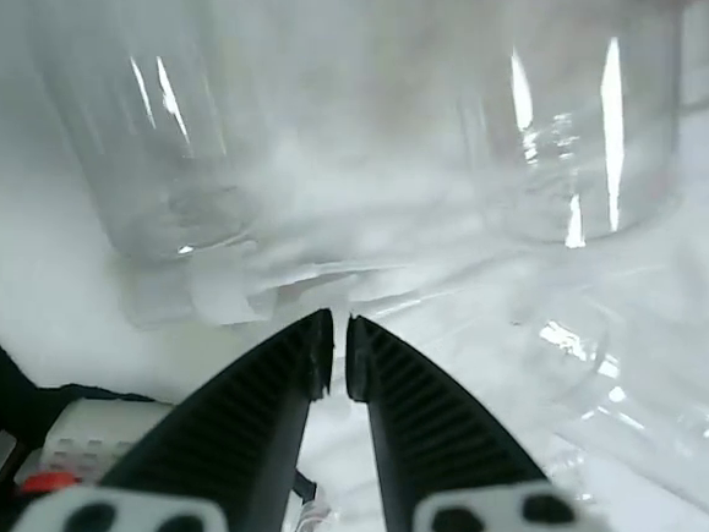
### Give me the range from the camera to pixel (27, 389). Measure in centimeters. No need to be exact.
20

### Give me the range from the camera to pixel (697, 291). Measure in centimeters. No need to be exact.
17

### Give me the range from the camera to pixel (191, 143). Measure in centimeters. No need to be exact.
15

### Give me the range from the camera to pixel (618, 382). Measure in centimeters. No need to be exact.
19

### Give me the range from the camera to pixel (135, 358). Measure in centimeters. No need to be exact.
19

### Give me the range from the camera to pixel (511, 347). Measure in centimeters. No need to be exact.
18

